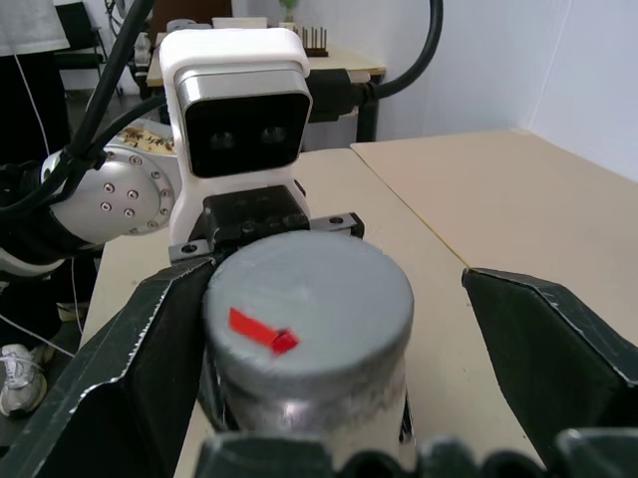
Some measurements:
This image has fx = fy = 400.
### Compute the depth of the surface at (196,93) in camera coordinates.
Approx. 4 in.

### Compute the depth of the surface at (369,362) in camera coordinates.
Approx. 3 in.

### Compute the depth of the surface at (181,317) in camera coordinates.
Approx. 3 in.

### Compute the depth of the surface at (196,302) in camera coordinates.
Approx. 3 in.

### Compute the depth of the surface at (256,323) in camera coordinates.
Approx. 3 in.

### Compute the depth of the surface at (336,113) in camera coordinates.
Approx. 6 in.

